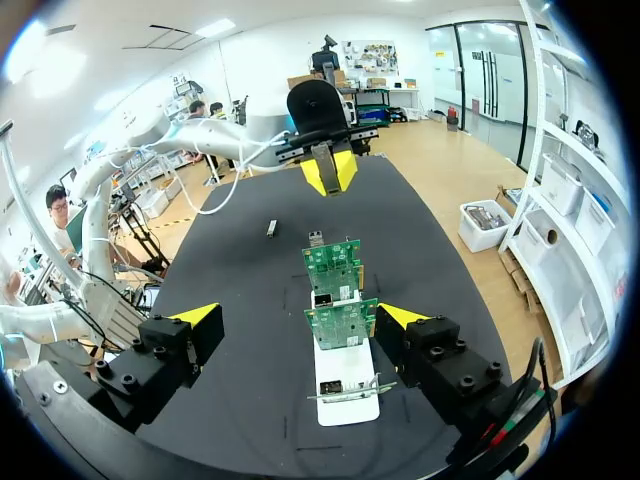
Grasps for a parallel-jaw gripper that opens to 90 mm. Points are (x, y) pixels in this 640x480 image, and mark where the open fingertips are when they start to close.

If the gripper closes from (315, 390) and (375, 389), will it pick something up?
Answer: No

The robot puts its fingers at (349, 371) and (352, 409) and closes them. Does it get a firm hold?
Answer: Yes

